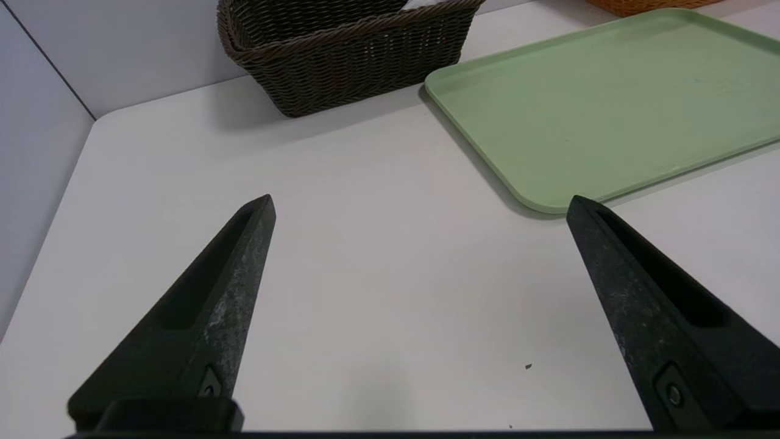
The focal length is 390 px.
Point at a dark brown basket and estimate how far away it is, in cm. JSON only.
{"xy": [329, 52], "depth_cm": 40.5}
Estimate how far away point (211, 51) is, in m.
0.54
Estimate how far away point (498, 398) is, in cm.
23.3
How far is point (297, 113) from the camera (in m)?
0.46
